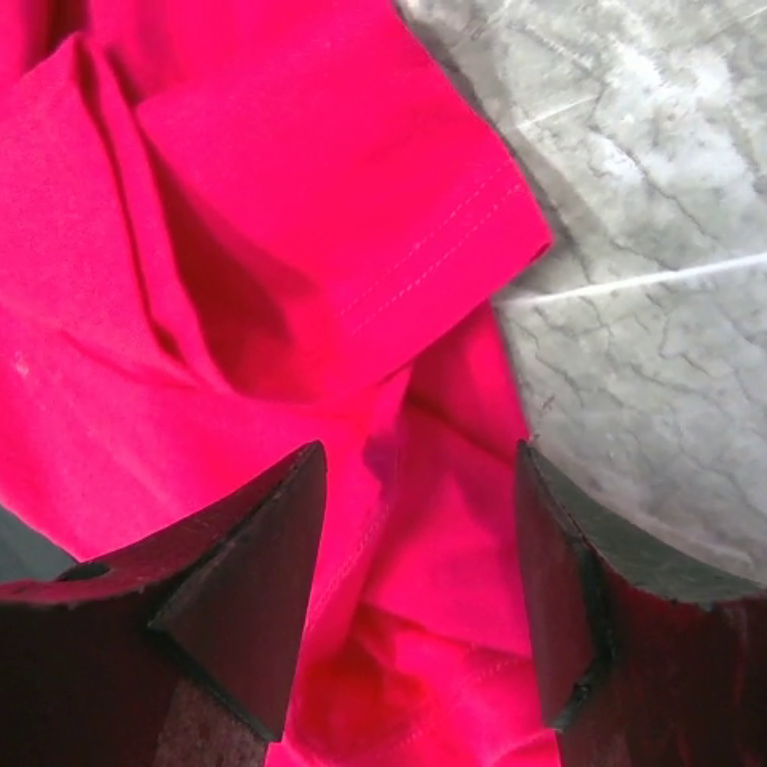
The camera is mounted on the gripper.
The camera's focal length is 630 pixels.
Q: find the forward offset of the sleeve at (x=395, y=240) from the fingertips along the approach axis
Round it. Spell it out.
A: four centimetres
